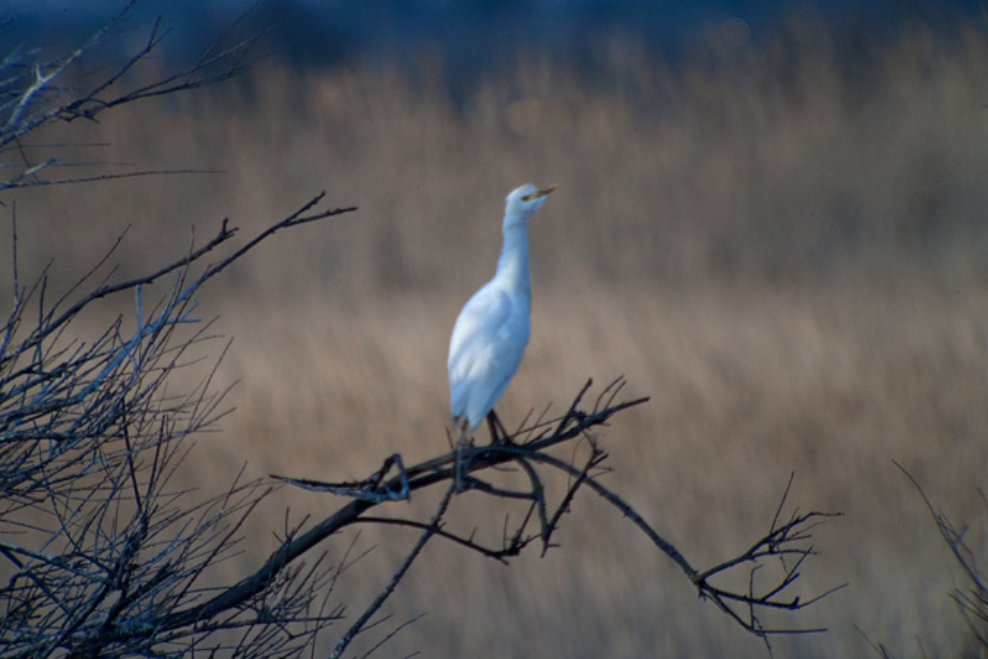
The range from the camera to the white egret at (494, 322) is 2.13 metres.
